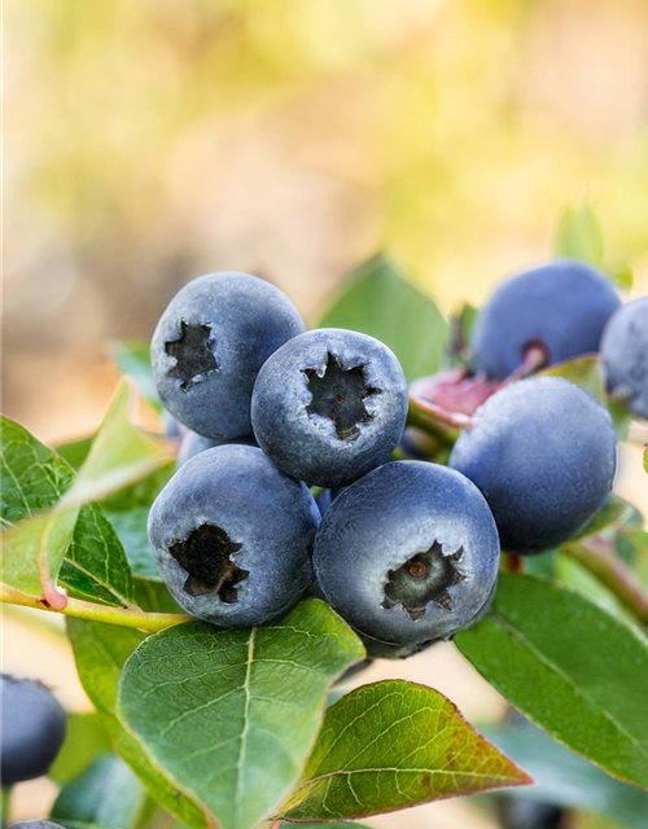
Q: Any idea how wide the blueberry at (407, 555) is?
A: 0.016 m
Q: Distance of the blueberry at (407, 555) relative to the green leaf at (394, 755)?
A: My estimate is 0.020 m.
Q: Estimate the camera's range to the blueberry cluster at (340, 439).
A: Roughly 0.134 m from the viewpoint.
